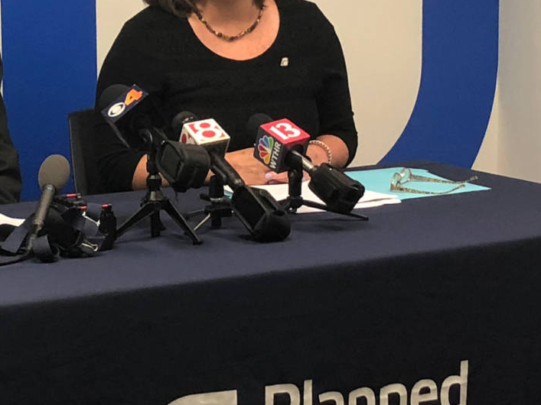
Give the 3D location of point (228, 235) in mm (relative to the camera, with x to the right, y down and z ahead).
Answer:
(-69, 54, 2098)

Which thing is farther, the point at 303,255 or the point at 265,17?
the point at 265,17

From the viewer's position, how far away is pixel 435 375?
6.78 ft

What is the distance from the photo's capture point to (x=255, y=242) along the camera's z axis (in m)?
2.04

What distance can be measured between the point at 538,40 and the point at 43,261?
242cm

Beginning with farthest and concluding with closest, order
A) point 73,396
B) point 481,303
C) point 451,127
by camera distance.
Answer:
point 451,127, point 481,303, point 73,396

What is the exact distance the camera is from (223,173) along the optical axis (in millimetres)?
2016

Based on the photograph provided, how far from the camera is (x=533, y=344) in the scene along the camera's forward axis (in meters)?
2.16

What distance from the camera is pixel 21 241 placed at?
1919 mm

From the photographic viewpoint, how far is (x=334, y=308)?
6.38 ft

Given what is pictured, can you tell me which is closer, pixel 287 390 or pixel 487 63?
pixel 287 390

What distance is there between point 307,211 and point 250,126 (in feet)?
0.67

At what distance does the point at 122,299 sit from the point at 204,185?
0.66 m

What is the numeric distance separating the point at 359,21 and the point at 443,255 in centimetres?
192

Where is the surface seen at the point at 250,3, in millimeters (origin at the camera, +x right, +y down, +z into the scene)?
(-47, -475, 3051)

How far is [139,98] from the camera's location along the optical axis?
198cm

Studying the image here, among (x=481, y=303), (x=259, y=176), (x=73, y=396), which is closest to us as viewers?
(x=73, y=396)

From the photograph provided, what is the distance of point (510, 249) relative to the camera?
2.11 metres

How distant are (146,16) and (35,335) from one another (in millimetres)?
1389

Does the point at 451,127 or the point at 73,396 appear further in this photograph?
the point at 451,127

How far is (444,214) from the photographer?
229 cm

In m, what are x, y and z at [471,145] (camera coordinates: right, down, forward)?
(0.63, -0.18, 4.11)

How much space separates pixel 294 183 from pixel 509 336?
427 mm
